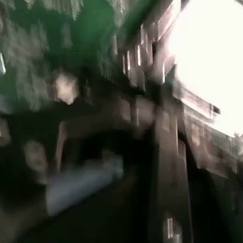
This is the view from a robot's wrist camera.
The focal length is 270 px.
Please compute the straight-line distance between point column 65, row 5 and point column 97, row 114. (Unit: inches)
approx 2.6 inches
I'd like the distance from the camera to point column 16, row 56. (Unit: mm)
Maybe 152 millimetres.
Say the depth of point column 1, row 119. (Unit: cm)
The depth is 8.4 centimetres.
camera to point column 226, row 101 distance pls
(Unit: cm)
Maybe 14.6 centimetres.
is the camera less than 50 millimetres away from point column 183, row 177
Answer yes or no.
No.
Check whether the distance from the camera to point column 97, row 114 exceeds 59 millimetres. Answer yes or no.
Yes.
